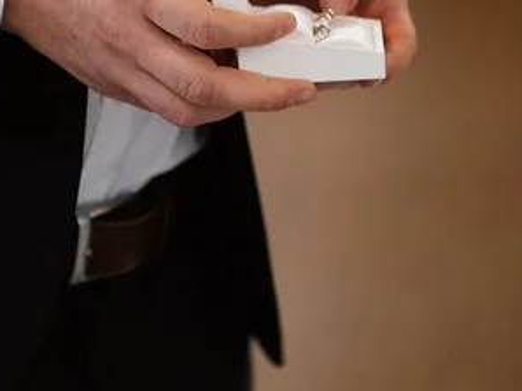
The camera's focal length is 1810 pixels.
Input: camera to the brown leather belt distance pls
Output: 1064 mm
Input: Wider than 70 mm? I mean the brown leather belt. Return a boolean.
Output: False
